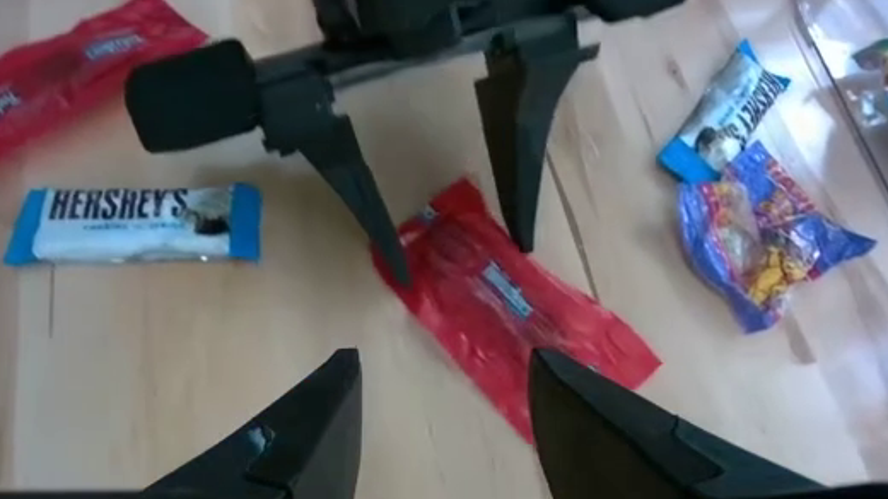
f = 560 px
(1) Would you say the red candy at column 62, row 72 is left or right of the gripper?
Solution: left
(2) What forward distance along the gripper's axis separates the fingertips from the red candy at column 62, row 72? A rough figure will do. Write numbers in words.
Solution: fifteen centimetres
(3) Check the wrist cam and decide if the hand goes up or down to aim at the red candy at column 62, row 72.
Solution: up
